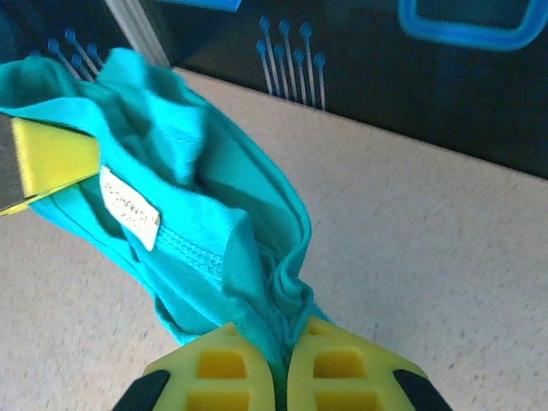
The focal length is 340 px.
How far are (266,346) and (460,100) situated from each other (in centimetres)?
40.9

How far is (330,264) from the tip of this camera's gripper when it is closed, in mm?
297

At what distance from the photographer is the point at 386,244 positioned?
1.254 feet

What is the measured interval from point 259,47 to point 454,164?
0.335m

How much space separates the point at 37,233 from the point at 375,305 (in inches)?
19.78

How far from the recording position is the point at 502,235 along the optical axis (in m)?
0.360

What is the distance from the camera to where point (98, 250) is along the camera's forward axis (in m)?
0.465

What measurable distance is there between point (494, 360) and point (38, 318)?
0.512 metres

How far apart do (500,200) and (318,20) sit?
12.26 inches

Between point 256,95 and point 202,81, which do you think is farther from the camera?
point 202,81

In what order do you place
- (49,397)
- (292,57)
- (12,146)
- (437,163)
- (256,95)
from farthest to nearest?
(256,95) > (292,57) > (437,163) > (49,397) > (12,146)

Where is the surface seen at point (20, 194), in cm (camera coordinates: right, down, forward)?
(-11.2, -0.6, 14.6)

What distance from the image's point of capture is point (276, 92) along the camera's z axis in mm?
578

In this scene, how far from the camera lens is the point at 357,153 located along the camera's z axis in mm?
468

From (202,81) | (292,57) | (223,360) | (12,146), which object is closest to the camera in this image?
(223,360)

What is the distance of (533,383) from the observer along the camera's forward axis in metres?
0.282

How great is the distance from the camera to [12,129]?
0.140 meters

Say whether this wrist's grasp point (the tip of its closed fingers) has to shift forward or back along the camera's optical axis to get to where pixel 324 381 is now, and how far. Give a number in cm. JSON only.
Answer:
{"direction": "back", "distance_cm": 3.3}

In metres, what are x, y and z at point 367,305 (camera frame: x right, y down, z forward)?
(0.096, 0.100, 0.347)

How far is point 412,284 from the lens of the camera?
350 mm

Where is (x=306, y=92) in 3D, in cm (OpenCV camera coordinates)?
(5.0, -18.4, 53.2)

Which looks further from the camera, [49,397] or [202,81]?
[202,81]

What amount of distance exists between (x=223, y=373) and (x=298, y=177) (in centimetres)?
40.4

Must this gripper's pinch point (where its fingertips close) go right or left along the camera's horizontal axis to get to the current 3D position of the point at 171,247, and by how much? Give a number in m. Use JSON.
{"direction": "left", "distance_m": 0.033}

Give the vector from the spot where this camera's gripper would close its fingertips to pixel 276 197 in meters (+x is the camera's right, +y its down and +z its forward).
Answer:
(-0.001, -0.038, 0.013)

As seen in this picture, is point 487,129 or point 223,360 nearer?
point 223,360

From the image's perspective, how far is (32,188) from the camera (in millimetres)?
145
